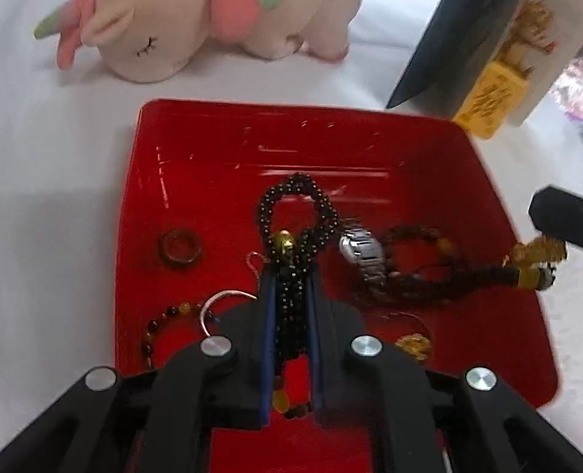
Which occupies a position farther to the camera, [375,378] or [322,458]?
[322,458]

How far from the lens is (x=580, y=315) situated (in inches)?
11.50

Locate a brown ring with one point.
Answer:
(180, 247)

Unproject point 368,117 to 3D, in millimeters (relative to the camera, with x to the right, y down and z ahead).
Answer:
(57, -87, 261)

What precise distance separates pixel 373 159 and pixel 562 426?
0.302 meters

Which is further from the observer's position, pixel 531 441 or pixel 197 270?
pixel 197 270

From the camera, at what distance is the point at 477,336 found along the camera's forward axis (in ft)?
0.843

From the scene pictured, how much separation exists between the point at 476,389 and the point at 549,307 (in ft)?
1.004

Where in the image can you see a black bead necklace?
(297,191)

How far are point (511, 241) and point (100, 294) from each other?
11.11 inches

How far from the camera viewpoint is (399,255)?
282 millimetres

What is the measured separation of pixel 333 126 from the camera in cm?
26.6

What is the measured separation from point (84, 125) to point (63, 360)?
0.195 m

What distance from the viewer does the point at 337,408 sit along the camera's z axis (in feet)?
0.229

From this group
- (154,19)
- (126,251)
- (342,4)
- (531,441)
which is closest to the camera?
(531,441)

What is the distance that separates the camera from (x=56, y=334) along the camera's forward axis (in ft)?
0.652

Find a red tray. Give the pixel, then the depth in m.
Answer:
(191,164), 0.278 m

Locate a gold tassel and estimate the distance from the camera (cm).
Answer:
[540,253], 12.7 cm

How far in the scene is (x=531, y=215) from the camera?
0.126 m

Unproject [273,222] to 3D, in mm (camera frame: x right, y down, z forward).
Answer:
(-13, -10, 274)

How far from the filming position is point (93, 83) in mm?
298
